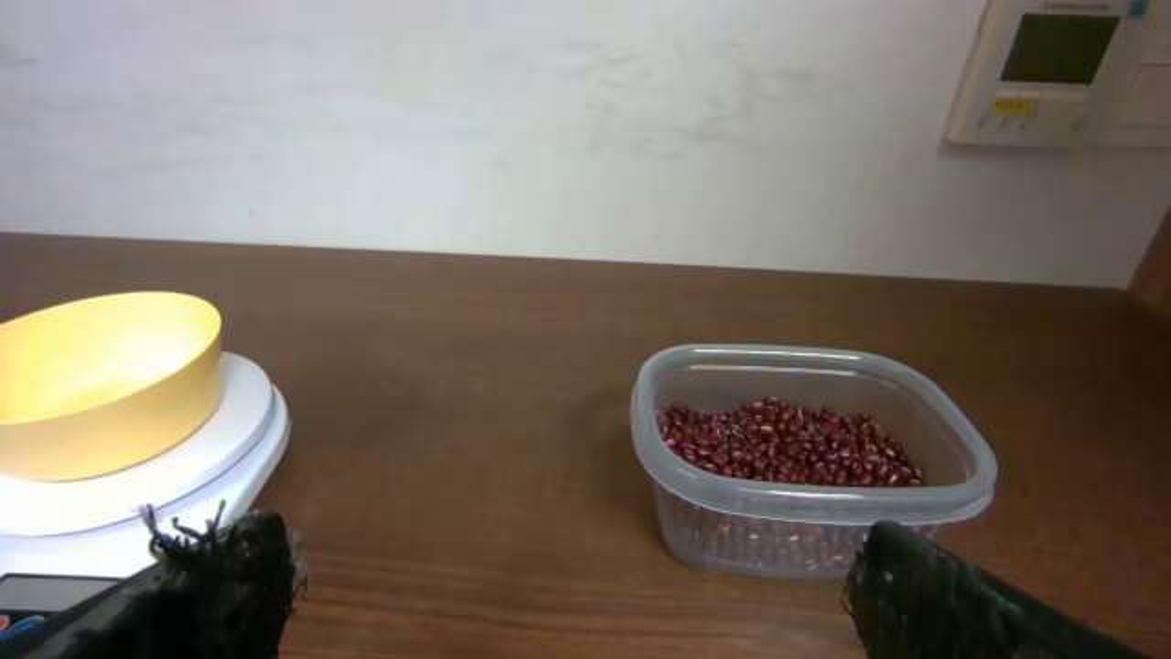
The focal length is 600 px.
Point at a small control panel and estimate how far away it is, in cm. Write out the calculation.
Pixel: (1058, 68)
Edge pixels: (966, 73), (1128, 73)
Apparent span = 1128 - 966 = 162 px
True span ~ 13.7 cm
Distance = focal length * true span / apparent span = 600 * 13.7 / 162 = 50.7 cm
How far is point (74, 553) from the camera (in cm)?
26.1
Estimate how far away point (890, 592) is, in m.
0.086
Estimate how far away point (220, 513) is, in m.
0.285
